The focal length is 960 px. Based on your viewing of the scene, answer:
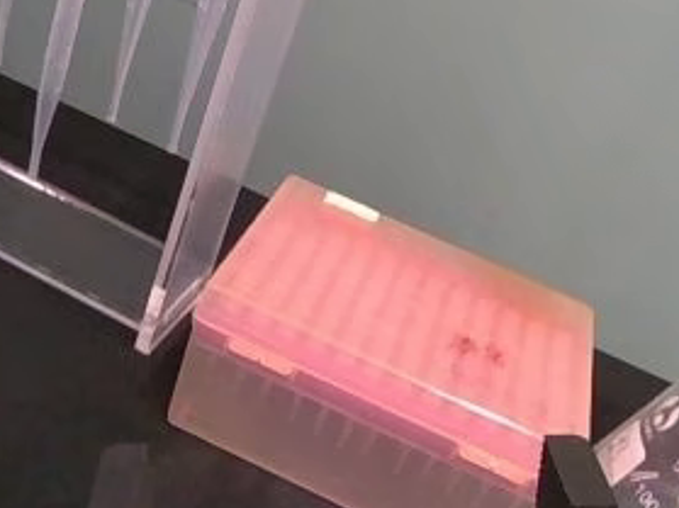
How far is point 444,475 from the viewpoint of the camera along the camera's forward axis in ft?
0.967

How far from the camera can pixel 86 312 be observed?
0.340 meters

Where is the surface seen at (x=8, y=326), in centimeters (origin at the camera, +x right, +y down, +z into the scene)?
(-11.3, 2.5, 32.3)

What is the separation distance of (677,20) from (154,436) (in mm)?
484

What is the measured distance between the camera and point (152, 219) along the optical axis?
40.4cm

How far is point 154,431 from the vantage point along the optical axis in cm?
31.0

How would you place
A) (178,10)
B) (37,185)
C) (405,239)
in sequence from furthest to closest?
(178,10), (37,185), (405,239)

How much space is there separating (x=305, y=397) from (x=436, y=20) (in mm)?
450

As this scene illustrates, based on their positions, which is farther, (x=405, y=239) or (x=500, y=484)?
(x=405, y=239)

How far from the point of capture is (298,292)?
29.5cm

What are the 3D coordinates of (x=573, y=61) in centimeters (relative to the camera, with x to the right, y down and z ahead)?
(16.2, -13.5, 67.1)

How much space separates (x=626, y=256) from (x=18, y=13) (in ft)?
1.707

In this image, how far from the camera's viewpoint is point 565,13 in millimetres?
656

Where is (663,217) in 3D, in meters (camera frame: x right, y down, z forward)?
(0.232, -0.028, 0.707)

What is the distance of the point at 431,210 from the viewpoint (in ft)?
2.520

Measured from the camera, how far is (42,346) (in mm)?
322

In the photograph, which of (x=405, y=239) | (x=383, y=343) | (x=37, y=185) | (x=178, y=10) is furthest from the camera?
(x=178, y=10)

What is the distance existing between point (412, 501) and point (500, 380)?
0.154 feet

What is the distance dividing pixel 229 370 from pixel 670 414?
132 mm

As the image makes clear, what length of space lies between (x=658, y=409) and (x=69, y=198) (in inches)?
9.26

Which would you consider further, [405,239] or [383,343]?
[405,239]

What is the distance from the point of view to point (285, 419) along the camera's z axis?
0.985ft

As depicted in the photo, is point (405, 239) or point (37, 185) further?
point (37, 185)
